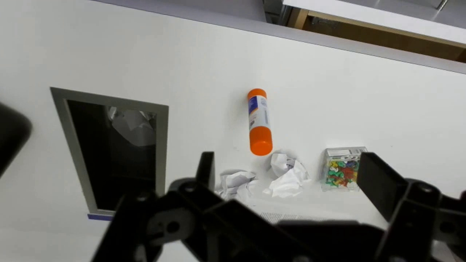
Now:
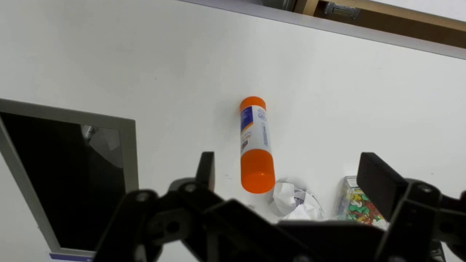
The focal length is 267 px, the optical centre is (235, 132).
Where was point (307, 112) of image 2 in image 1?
[297, 100]
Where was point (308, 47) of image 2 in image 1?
[297, 54]
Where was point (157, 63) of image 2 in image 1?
[188, 64]
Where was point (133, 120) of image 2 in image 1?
[167, 106]
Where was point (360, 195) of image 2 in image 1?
[337, 163]
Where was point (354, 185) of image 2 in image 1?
[332, 155]
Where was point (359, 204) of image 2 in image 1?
[336, 170]
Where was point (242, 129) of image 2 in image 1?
[250, 112]
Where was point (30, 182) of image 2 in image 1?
[81, 154]
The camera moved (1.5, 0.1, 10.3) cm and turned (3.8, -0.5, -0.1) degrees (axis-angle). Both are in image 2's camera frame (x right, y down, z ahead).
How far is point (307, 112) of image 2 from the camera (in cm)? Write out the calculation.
Same point in image 1: (297, 100)
Lens distortion: small
Without the rotation = (297, 100) rotated by (-3.8, 0.5, 0.1) degrees = (299, 118)
Disparity in x = 299 - 307 = -8 px, too small to triangulate
Estimated depth ≈ 28.8 cm
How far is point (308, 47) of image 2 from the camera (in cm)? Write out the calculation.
Same point in image 1: (297, 54)
Lens distortion: small
Without the rotation = (297, 54) rotated by (-3.8, 0.5, 0.1) degrees = (299, 73)
Disparity in y = 73 - 47 = 26 px
Pixels from centre = 73 - 132 = -59 px
Depth = (focal length · move down - pixels from centre · move ahead) / disparity = (267 · 0.1 - (-59) · 10.3) / 26 = (26.7 - (-607.7)) / 26 = 634.4 / 26 = 24.4 cm
